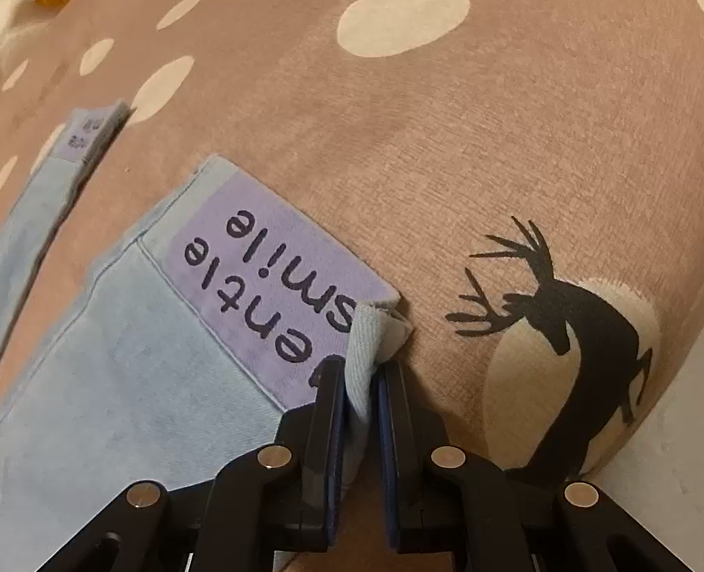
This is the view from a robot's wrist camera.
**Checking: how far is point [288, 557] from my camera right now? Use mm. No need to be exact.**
103 mm.

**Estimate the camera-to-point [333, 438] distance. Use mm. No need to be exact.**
89 mm.

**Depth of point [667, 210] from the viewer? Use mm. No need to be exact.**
104 mm.

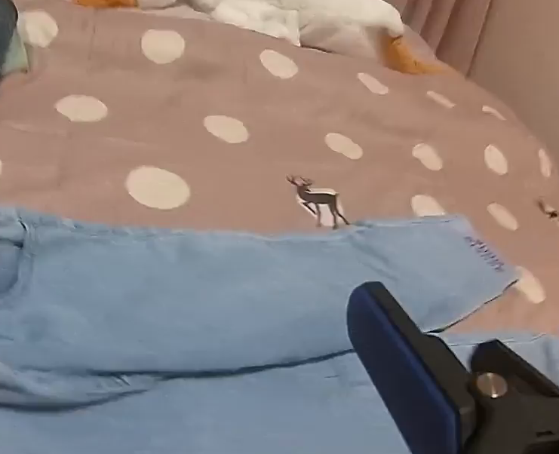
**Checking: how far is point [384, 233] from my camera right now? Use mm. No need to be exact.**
451 mm.

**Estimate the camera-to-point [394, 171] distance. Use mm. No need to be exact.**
581 mm.

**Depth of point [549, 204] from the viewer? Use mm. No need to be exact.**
610 mm.

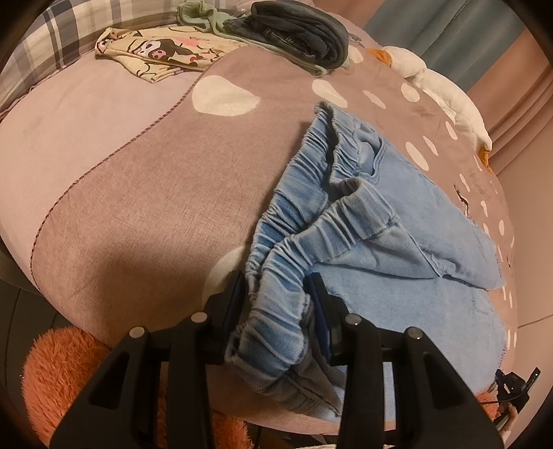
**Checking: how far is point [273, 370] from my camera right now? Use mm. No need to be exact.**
74 mm.

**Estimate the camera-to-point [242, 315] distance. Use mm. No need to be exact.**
93 mm.

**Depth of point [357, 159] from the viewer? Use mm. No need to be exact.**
162 mm.

